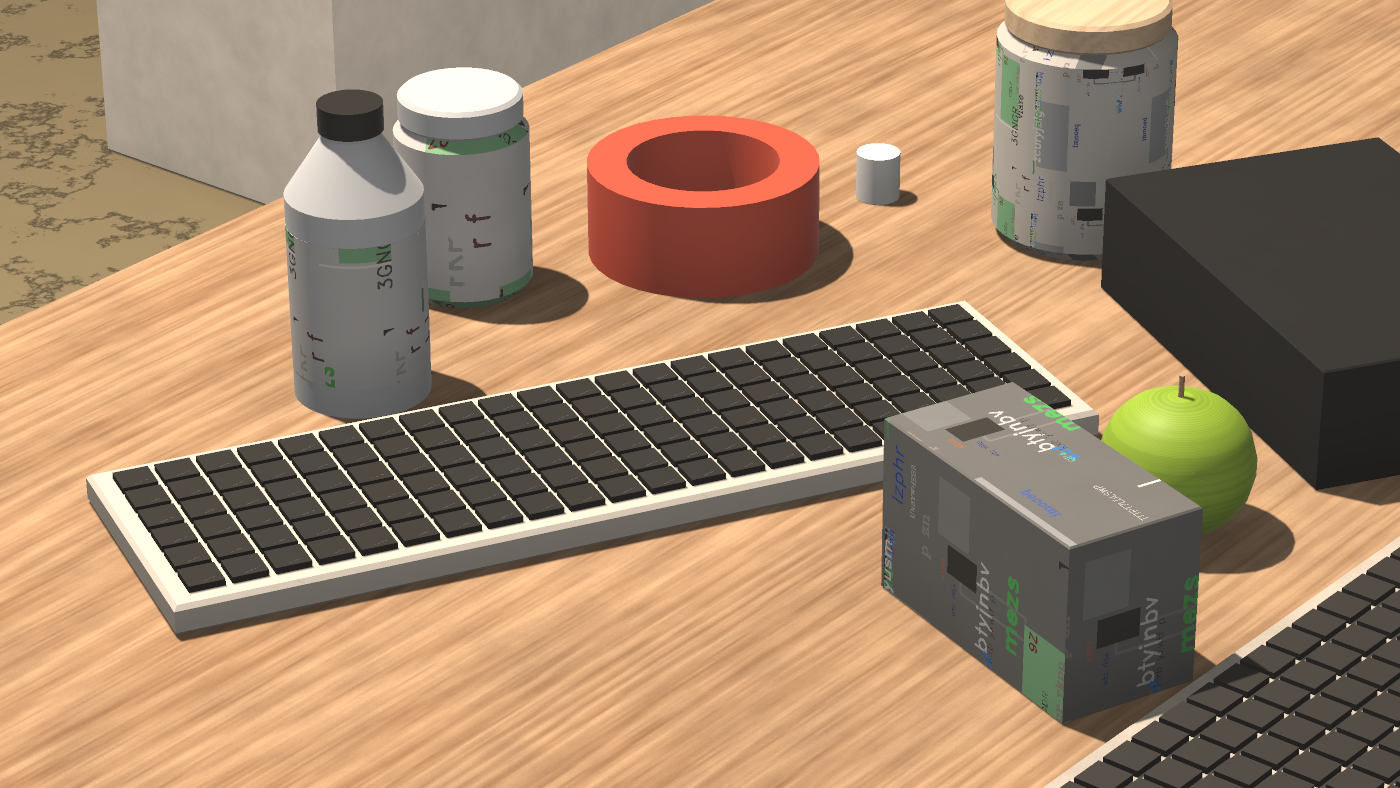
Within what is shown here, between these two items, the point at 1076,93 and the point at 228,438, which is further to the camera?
the point at 1076,93

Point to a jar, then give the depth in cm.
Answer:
(470, 182), 188.7 cm

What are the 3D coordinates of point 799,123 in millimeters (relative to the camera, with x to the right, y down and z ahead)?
(53, -145, 2126)

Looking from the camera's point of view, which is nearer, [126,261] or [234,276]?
[234,276]

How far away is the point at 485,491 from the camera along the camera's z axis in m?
1.718

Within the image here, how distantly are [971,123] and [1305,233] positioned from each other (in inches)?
12.27

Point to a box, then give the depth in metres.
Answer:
[1276,294], 1.795 metres

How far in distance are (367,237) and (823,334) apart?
0.225 meters

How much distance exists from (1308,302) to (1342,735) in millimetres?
306

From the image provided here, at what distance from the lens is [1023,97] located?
1.939m

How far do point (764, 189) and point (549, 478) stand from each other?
261 millimetres

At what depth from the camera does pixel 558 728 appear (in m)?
1.576

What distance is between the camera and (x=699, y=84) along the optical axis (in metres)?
2.176

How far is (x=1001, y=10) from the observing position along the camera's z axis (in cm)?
227.3

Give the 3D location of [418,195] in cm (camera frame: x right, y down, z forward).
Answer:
(-12.7, -9.0, 179.4)

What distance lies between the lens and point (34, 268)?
4.223m

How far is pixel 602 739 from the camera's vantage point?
1568 mm

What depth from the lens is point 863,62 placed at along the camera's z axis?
2.203 m

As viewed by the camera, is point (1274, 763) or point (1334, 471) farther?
point (1334, 471)
